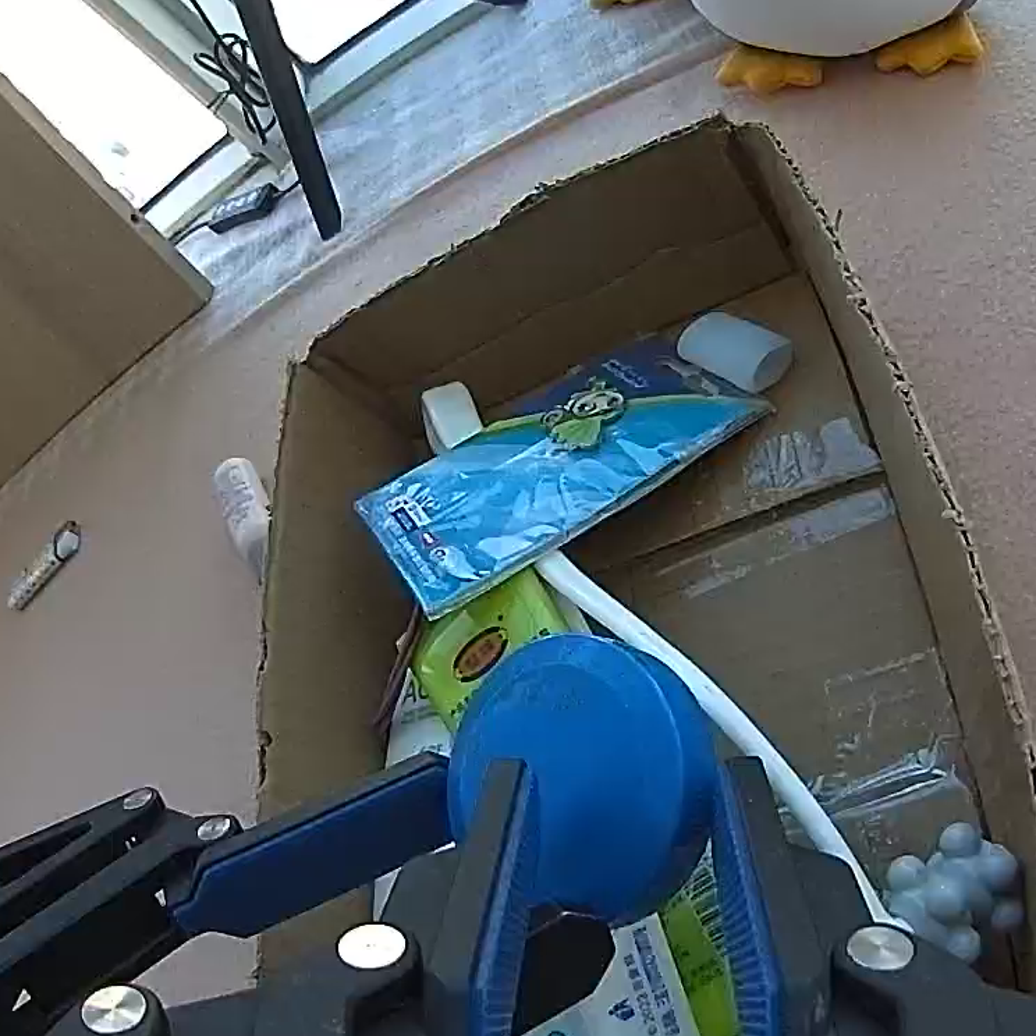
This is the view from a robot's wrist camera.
<question>Sweeping upward from the bottom border of the picture, would the blue disc lid be reached before the blue card packet at (593, 442)?</question>
<answer>yes</answer>
<question>With +z pointing forward from the camera, does the blue disc lid have the greater z coordinate compared with the blue card packet at (593, 442)?</question>
<answer>no</answer>
